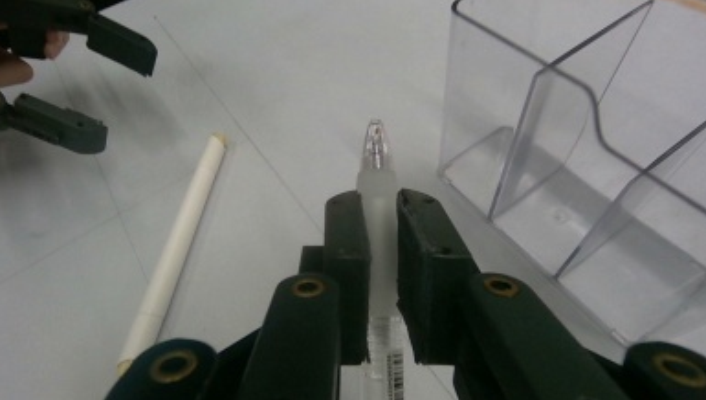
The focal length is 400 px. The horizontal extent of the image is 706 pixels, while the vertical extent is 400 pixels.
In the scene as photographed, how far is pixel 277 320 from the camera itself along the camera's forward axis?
0.061 meters

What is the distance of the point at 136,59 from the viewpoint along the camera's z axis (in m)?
0.247

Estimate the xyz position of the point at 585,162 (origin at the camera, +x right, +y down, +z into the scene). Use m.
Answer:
(0.075, -0.012, 0.130)

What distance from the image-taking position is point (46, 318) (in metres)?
0.204

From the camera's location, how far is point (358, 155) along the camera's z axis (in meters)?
0.241

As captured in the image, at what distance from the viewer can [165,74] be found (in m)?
0.305

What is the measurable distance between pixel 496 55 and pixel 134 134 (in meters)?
0.243

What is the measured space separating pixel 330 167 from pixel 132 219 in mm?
122

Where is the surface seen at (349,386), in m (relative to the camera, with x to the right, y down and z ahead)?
(-0.002, 0.080, 0.171)

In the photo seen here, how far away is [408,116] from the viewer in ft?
0.833

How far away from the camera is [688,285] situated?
0.580 feet

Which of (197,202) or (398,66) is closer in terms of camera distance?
(197,202)

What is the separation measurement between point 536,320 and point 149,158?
0.261 metres

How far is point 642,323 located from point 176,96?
0.309 metres

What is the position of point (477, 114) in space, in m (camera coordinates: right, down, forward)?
(0.051, -0.035, 0.165)

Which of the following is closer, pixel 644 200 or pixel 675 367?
pixel 675 367

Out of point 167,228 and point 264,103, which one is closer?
point 167,228

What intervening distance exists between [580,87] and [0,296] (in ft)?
0.958

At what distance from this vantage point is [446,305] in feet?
0.242

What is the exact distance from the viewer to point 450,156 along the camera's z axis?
20.6 centimetres

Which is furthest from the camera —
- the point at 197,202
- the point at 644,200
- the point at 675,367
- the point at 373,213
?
the point at 197,202

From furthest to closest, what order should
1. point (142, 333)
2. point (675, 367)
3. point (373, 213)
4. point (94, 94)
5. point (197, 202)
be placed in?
point (94, 94), point (197, 202), point (142, 333), point (373, 213), point (675, 367)

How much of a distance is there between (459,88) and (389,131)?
86 millimetres
